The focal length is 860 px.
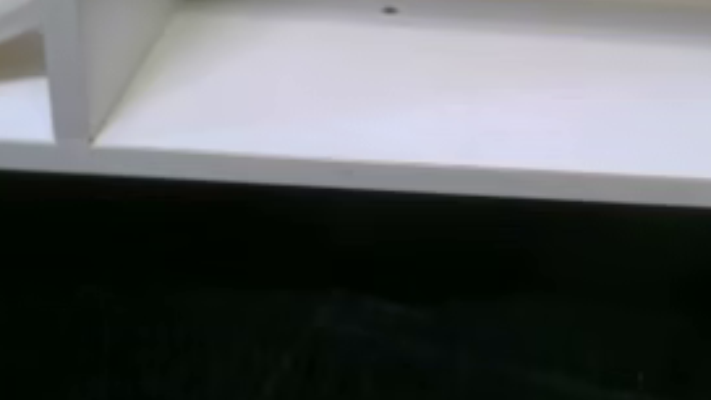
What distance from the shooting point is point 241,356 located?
0.380 m

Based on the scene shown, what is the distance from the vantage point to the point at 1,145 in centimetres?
32.2

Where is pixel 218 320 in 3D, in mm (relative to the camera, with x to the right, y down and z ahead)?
(-62, 54, 401)

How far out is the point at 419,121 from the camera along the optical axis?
36.0cm

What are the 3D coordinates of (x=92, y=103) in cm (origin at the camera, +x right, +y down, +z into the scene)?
(-9.8, -3.7, 32.6)

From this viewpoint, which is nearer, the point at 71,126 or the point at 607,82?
the point at 71,126

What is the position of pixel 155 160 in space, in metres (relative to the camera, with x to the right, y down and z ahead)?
(-0.075, -0.015, 0.331)

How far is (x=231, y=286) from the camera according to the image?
42.2 cm

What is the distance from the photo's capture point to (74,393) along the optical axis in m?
0.359

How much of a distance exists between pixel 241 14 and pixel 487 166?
190mm

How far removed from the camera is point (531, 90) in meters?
0.395

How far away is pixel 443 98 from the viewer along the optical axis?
382 millimetres

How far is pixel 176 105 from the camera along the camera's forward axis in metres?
0.362

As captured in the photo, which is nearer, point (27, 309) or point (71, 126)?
point (71, 126)

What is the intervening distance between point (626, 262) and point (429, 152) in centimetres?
16.8

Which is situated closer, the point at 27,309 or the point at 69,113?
the point at 69,113

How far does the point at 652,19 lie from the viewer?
1.588 ft

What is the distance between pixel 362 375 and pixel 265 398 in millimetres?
42

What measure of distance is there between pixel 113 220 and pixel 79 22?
0.571ft

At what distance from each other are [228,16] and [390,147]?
0.158 m

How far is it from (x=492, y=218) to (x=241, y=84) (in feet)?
0.557
